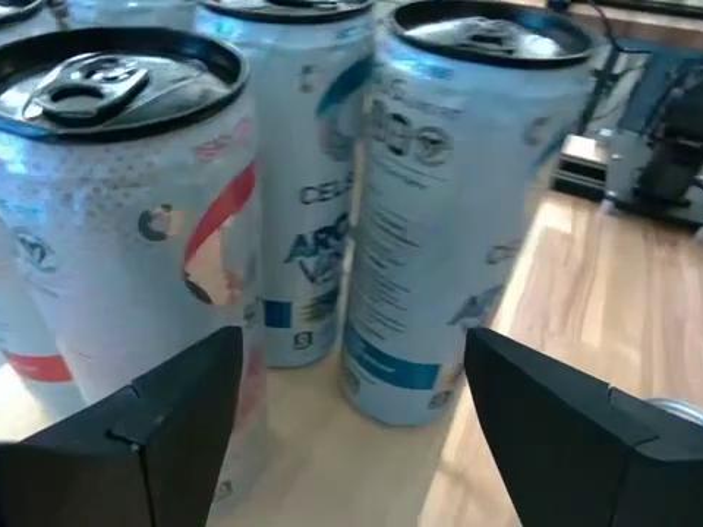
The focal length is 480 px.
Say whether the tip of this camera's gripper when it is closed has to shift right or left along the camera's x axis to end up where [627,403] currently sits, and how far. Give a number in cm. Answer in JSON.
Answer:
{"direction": "right", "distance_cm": 3.8}

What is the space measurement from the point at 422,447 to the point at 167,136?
17.0cm

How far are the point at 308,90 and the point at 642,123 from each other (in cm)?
181.4

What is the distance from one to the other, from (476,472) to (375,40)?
0.314 metres

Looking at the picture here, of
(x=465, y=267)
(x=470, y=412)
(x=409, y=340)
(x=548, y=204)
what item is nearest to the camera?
(x=465, y=267)

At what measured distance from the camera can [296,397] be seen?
0.213 metres

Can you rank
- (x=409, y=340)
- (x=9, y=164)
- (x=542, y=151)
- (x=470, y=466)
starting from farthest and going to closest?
(x=470, y=466)
(x=409, y=340)
(x=542, y=151)
(x=9, y=164)

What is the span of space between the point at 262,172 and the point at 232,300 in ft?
0.182

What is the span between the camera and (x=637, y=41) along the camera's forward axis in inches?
54.82

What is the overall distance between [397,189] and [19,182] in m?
0.090

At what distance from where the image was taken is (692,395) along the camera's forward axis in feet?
1.373

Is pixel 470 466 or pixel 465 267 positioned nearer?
pixel 465 267

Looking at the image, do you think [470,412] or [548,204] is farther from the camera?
[548,204]

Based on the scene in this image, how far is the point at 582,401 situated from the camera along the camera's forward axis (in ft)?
0.236

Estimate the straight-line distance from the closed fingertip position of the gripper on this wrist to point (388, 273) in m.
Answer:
0.047

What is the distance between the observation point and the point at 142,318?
0.315 ft

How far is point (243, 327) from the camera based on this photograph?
0.117 metres

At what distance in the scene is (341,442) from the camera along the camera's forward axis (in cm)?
19.9

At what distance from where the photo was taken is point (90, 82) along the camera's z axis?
8.4 cm

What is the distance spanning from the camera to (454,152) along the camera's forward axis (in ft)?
0.392

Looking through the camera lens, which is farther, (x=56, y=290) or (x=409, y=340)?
(x=409, y=340)

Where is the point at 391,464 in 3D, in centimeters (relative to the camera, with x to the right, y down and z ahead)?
(1.6, 8.2, 19.4)

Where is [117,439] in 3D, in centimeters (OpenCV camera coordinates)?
(-2.9, 2.2, 5.6)

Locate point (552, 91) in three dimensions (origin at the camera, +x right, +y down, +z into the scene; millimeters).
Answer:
(46, -39, 111)

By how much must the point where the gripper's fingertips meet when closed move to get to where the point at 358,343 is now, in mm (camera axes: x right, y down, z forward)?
(0, 11, 76)

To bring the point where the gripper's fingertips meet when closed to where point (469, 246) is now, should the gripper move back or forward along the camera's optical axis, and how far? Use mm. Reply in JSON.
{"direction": "forward", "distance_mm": 28}

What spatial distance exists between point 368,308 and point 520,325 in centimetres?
33.3
